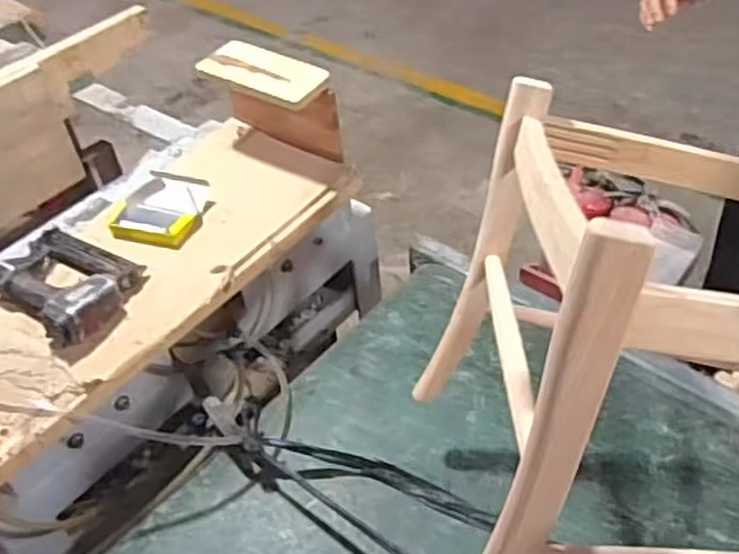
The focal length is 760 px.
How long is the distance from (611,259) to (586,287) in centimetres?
2.6

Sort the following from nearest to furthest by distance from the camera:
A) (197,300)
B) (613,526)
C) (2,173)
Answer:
(613,526), (197,300), (2,173)

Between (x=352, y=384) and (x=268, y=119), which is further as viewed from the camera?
(x=268, y=119)

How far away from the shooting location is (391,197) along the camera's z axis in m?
2.793

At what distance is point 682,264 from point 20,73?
5.266 ft

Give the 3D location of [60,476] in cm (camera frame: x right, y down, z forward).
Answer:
(-47.4, 30.7, 119.7)

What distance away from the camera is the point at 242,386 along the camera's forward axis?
1314 millimetres

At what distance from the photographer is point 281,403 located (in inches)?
48.49

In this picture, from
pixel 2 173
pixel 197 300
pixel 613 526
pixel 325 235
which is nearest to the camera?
pixel 613 526

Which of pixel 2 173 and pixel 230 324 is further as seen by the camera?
pixel 2 173

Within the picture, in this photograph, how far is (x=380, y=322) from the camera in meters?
1.358

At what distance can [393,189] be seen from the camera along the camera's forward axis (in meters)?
2.837

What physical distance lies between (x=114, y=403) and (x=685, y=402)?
2.909 feet

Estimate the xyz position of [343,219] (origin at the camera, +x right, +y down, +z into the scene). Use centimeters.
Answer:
(-5.1, -11.4, 150.2)

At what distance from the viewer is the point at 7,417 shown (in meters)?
1.046

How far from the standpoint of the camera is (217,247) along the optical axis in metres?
1.238

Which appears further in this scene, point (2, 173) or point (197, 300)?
point (2, 173)

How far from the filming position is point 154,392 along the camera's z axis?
1.267 metres

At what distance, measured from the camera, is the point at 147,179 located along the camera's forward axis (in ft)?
4.471

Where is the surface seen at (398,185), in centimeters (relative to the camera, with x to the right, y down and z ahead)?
(10.8, -34.3, 285.2)

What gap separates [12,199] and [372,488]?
122.4cm

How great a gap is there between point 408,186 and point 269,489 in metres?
1.860

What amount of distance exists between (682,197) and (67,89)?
1516 millimetres
